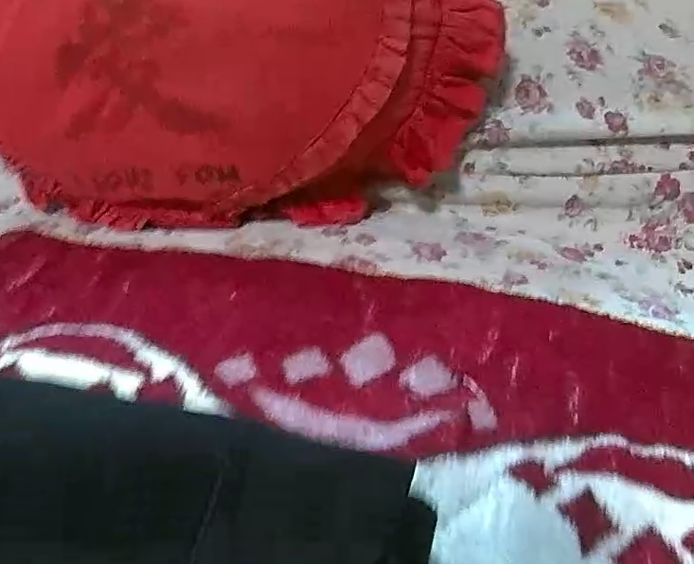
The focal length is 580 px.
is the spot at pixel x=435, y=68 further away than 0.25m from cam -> Yes
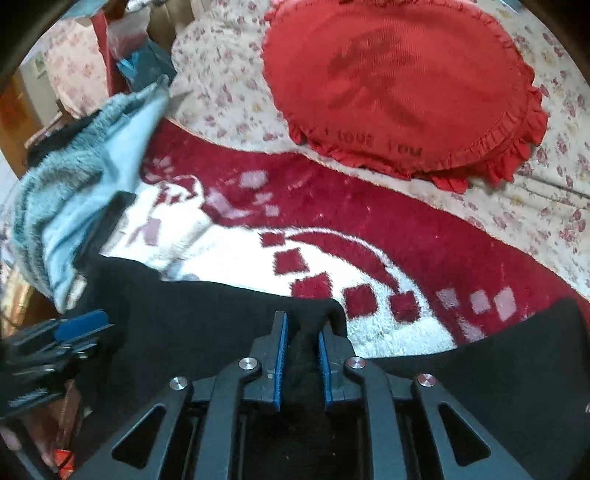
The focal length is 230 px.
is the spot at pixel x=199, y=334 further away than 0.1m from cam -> Yes
